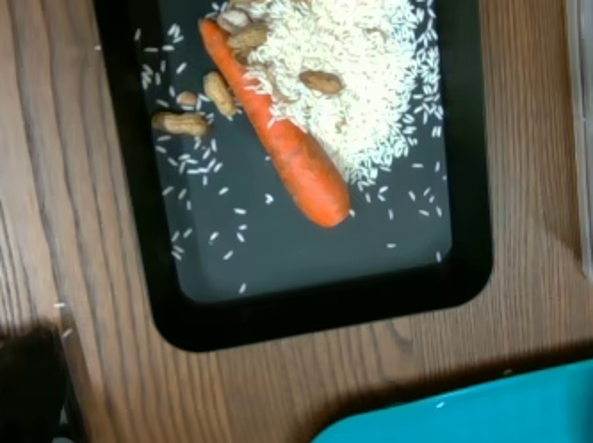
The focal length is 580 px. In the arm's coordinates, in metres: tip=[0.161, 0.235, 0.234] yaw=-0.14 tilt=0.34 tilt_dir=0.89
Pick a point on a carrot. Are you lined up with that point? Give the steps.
Carrot: pixel (312, 180)
Spot straight below the gripper: (261, 153)
Gap right in the picture ~ 0.026 m
Gap up in the picture ~ -0.012 m
Picture right, in the arm's axes = (cos(yaw), sin(yaw)) = (cos(-0.14), sin(-0.14)) = (0.990, -0.140)
Picture up, in the arm's axes = (-sin(yaw), cos(yaw)) = (0.140, 0.990)
Move = gap right * picture right + gap up * picture up = 0.026 * (0.990, -0.140) + (-0.012) * (0.140, 0.990) = (0.024, -0.016) m
Goal = tip + move = (0.161, 0.235) + (0.024, -0.016) = (0.185, 0.219) m
Length of the move = sqrt(0.024**2 + (-0.016)**2) = 0.029 m
Lined up (within 0.02 m)? 0.029 >= 0.02, so no
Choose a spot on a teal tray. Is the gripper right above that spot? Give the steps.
Teal tray: pixel (510, 427)
Spot straight below the gripper: (261, 153)
Gap right in the picture ~ 0.166 m
Gap up in the picture ~ -0.191 m
Picture right, in the arm's axes = (cos(yaw), sin(yaw)) = (cos(-0.14), sin(-0.14)) = (0.990, -0.140)
Picture up, in the arm's axes = (-sin(yaw), cos(yaw)) = (0.140, 0.990)
Move = gap right * picture right + gap up * picture up = 0.166 * (0.990, -0.140) + (-0.191) * (0.140, 0.990) = (0.138, -0.212) m
Goal = tip + move = (0.161, 0.235) + (0.138, -0.212) = (0.299, 0.023) m
Length of the move = sqrt(0.138**2 + (-0.212)**2) = 0.253 m
Lined up (within 0.02 m)? 0.253 >= 0.02, so no
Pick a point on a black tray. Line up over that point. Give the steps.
Black tray: pixel (403, 260)
Spot straight below the gripper: (261, 153)
Gap right in the picture ~ 0.086 m
Gap up in the picture ~ -0.068 m
Picture right, in the arm's axes = (cos(yaw), sin(yaw)) = (cos(-0.14), sin(-0.14)) = (0.990, -0.140)
Picture up, in the arm's axes = (-sin(yaw), cos(yaw)) = (0.140, 0.990)
Move = gap right * picture right + gap up * picture up = 0.086 * (0.990, -0.140) + (-0.068) * (0.140, 0.990) = (0.076, -0.079) m
Goal = tip + move = (0.161, 0.235) + (0.076, -0.079) = (0.237, 0.156) m
Length of the move = sqrt(0.076**2 + (-0.079)**2) = 0.110 m
Already lined up (within 0.02 m)? 0.110 >= 0.02, so no
